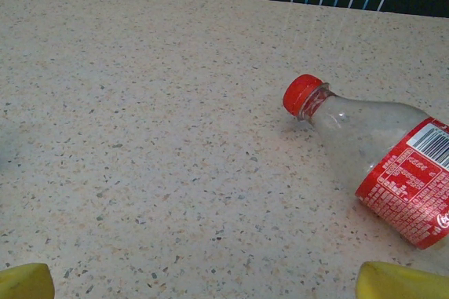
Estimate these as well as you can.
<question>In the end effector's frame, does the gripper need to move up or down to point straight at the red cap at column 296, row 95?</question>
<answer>up</answer>
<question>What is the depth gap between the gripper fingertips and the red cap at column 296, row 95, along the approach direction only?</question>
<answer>14.5 centimetres</answer>
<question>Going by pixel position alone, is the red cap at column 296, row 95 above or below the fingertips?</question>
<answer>above</answer>
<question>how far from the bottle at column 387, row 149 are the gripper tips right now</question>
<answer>13.3 centimetres</answer>
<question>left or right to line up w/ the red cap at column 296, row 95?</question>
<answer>right</answer>
